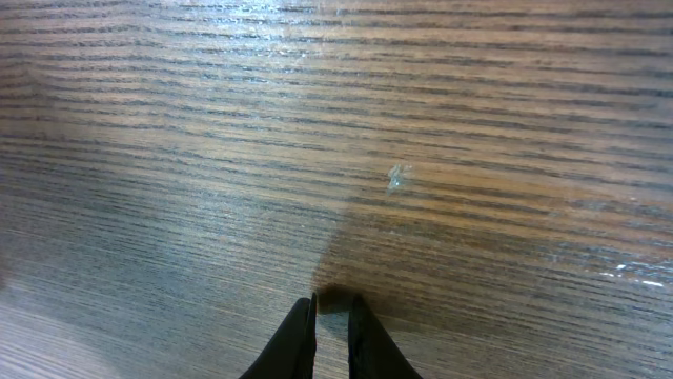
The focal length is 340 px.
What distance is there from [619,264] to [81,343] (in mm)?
202

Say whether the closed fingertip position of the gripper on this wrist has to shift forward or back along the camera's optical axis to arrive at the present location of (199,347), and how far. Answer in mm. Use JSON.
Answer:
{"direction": "forward", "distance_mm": 32}

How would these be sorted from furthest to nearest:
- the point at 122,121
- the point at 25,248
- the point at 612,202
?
the point at 25,248 → the point at 122,121 → the point at 612,202

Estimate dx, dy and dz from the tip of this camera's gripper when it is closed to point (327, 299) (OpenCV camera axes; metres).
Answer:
(-0.001, -0.003, 0.002)

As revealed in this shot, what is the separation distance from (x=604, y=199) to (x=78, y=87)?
0.419 ft

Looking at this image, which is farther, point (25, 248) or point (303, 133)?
point (25, 248)

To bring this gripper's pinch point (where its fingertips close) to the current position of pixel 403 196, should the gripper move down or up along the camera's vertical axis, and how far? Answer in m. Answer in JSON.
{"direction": "up", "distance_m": 0.033}

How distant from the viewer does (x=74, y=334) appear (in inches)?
6.03

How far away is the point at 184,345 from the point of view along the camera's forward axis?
0.130m

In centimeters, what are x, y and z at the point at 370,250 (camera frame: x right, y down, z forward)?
(0.9, 1.5, 8.5)

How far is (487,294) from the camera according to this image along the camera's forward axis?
81mm

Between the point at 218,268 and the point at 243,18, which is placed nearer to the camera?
the point at 243,18

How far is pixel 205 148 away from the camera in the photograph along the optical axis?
87 mm

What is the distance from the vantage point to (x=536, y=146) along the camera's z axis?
65 millimetres

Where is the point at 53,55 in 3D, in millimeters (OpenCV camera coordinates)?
(-74, -35, 89)

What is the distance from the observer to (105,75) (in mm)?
87

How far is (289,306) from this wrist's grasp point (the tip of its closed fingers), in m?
0.015

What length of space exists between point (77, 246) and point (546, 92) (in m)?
0.150

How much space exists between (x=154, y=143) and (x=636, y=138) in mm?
107

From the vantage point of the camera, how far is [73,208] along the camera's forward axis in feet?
0.375

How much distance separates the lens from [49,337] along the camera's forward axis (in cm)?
16.2

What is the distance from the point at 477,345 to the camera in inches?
3.47

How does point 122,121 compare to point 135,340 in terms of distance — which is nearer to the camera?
point 122,121

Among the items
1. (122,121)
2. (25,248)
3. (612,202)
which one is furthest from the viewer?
(25,248)

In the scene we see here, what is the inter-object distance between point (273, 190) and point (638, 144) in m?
0.074

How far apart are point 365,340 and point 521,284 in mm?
38

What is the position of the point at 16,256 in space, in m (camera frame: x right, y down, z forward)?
(-0.130, 0.028, 0.139)
